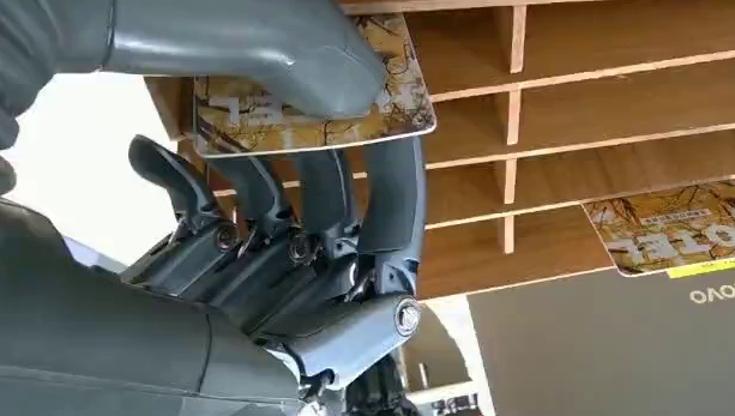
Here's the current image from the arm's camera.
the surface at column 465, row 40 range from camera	16.2 centimetres
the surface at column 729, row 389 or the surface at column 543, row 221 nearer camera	The surface at column 543, row 221
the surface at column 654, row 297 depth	34.7 centimetres
